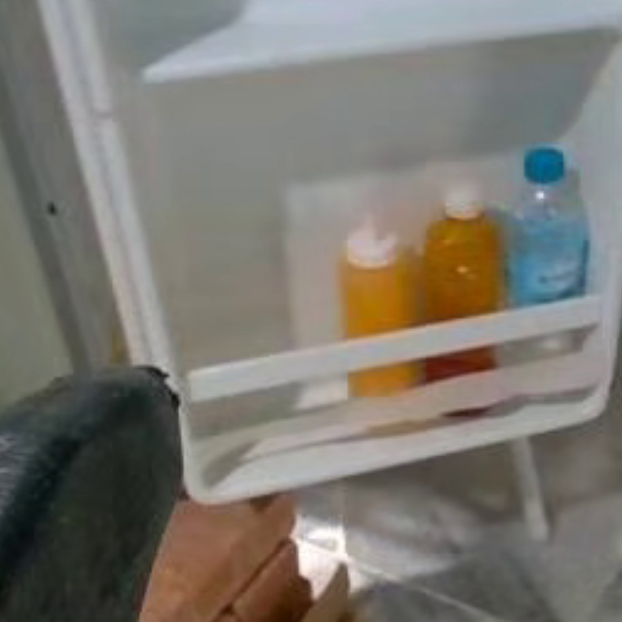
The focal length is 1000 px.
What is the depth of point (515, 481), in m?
1.13
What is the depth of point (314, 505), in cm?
111.1
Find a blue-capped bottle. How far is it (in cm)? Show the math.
Position in the image: (547, 238)
Edge pixels: (547, 145), (547, 302)
Size in the image = 302 - 145 = 157 px
True size: about 11.8 cm
Distance from the camera = focal length * true size / size in the image = 1000 * 11.8 / 157 = 75.2 cm
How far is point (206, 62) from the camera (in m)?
0.57
